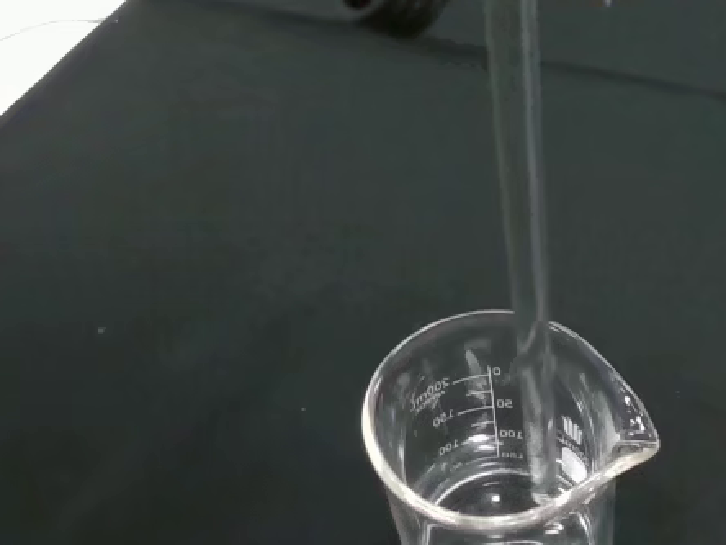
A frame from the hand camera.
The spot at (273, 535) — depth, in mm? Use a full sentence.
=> In this image, the depth of the spot at (273, 535) is roughly 353 mm.
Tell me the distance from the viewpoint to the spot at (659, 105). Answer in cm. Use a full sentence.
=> Measured from the camera, the spot at (659, 105) is 47.1 cm away.
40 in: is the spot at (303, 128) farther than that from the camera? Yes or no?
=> No.
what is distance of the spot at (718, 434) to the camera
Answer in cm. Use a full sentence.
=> The estimated depth of the spot at (718, 434) from the camera is 35.3 cm.
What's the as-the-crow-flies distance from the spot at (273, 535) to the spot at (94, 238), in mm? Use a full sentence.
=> Measured point to point, the spot at (273, 535) and the spot at (94, 238) are 189 mm apart.
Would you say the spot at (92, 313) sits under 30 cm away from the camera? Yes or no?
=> No.
